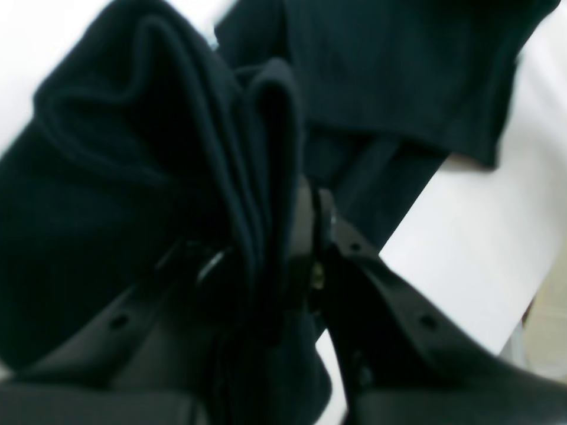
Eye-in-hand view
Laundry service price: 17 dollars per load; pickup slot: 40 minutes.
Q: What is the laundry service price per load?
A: 17 dollars per load
Q: which one is more distant the spot at pixel (539, 160) or the spot at pixel (382, 77)
A: spot at pixel (539, 160)
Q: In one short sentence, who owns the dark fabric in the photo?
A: The photo can't show who owns it.
Q: Work out how far the spot at pixel (463, 100) is from the camera's viewpoint. Give it in centimetres.
A: 23.9
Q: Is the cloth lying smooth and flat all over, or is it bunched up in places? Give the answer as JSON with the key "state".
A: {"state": "bunched up in places"}
Q: How far away from the viewer does the table at (485, 235) sit (centimetres)?
A: 23.9
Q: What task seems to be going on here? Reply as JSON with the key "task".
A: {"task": "handling or folding a piece of cloth"}
Q: What depth does the camera see the spot at pixel (541, 86) at (centimetres)?
A: 26.9
